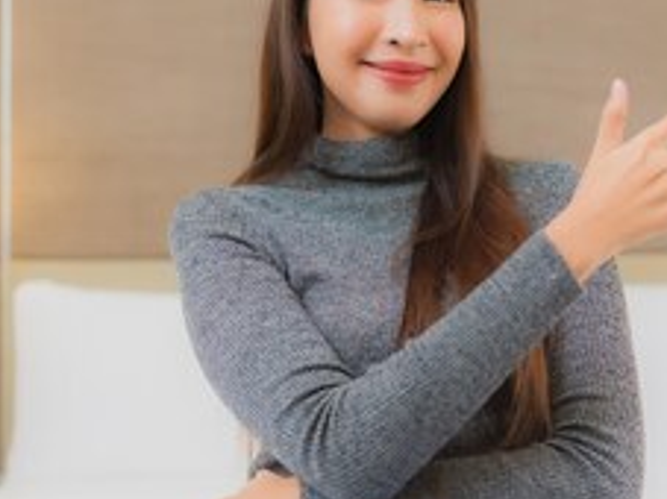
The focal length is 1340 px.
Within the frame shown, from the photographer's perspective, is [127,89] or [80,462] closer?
[80,462]

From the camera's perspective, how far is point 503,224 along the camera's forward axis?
1.29m

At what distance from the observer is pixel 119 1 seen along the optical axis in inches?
115

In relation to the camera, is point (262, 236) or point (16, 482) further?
point (16, 482)

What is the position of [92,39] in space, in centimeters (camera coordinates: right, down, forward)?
(-51, -45, 292)

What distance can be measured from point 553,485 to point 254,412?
27 cm

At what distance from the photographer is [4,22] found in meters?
2.94

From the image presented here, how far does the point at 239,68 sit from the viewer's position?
9.52 ft

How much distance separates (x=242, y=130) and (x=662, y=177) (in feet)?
6.11

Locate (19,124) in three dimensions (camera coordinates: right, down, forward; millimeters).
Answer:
(-664, -263, 2916)

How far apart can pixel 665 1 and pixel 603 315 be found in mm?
1789

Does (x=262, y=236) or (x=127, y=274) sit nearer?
(x=262, y=236)

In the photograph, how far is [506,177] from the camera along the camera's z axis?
137cm

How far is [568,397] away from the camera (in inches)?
48.0

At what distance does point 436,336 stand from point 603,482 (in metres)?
0.24

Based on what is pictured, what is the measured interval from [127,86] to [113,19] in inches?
5.9

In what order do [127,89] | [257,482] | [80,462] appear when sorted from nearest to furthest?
1. [257,482]
2. [80,462]
3. [127,89]

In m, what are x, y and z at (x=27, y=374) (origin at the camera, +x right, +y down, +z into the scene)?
(-0.58, 0.24, 2.59)

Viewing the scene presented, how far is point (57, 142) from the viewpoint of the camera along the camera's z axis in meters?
2.91

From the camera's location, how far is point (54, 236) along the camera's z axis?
2898 millimetres

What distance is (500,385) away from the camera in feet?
3.85

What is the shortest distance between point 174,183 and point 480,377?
1.93m

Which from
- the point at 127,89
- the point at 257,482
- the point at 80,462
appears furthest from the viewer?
the point at 127,89
